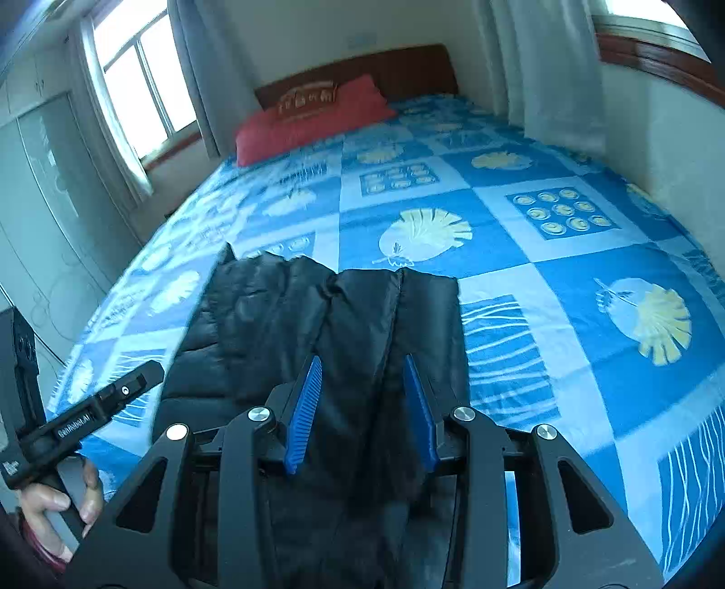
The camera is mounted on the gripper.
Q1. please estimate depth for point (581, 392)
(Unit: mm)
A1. 178 millimeters.

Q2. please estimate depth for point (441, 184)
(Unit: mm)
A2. 496 millimeters.

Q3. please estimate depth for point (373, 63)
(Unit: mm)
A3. 1187 millimeters.

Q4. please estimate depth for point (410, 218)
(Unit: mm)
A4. 436 millimeters.

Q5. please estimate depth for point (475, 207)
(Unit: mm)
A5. 412 millimeters.

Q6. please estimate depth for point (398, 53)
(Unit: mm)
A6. 1142 millimeters.

